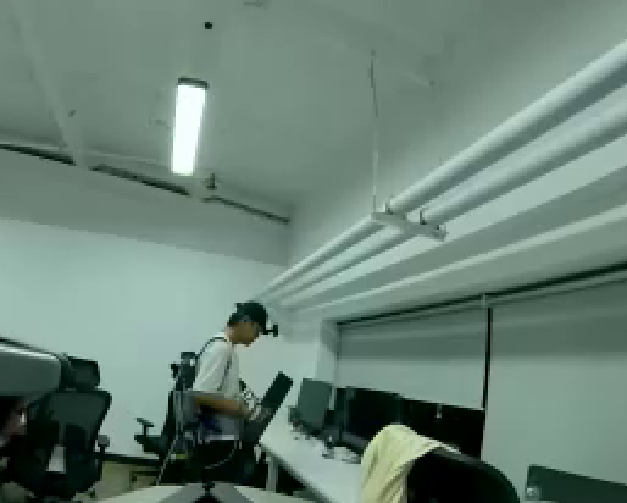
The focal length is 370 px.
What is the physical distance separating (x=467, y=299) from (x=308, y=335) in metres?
1.786

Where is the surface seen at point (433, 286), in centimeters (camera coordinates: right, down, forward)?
(70.8, 19.6, 221.0)

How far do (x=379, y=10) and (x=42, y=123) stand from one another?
11.203 ft

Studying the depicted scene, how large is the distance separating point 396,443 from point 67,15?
10.170ft

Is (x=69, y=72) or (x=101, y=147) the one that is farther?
(x=101, y=147)

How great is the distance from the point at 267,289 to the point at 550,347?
8.040 feet

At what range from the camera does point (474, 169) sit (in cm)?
133.5

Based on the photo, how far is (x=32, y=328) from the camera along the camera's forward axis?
3.017 metres

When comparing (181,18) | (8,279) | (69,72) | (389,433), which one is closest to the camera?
(389,433)

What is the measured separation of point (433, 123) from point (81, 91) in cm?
286.1

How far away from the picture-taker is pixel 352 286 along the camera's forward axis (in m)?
2.940

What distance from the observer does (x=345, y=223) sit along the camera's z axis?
3.330m

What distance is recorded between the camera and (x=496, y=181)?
140.5 centimetres

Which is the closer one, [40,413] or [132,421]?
[40,413]

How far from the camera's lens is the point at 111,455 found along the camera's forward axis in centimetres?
298.6

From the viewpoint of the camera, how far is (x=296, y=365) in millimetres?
3662

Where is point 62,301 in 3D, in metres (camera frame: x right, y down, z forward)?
(-2.611, 0.467, 3.250)

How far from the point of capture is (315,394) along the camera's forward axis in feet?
9.097

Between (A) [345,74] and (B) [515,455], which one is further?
(A) [345,74]

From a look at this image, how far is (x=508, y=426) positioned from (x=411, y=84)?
222.4cm

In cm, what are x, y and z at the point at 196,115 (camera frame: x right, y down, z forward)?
(-73.3, -91.3, 232.1)

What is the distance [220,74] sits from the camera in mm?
2711

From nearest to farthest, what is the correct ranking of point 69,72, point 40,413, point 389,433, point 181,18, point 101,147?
point 389,433 → point 40,413 → point 181,18 → point 69,72 → point 101,147
